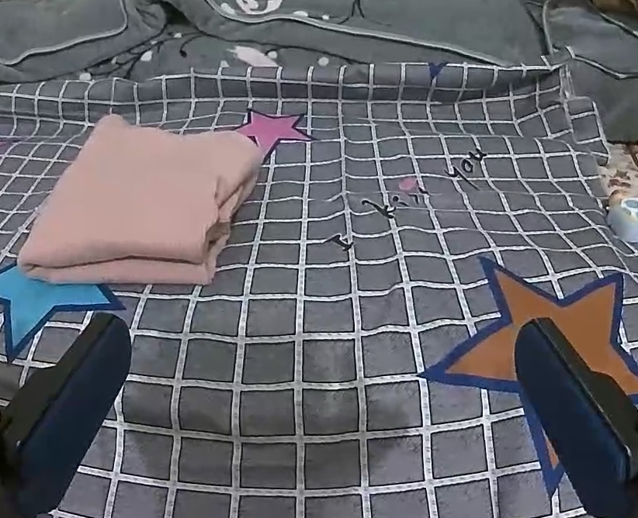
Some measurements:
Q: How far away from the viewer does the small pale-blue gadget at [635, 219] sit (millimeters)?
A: About 417 millimeters.
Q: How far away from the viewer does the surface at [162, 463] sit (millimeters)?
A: About 300 millimeters.
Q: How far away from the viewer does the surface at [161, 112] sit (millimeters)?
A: About 647 millimeters.
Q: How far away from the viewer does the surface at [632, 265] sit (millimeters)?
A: About 376 millimeters.
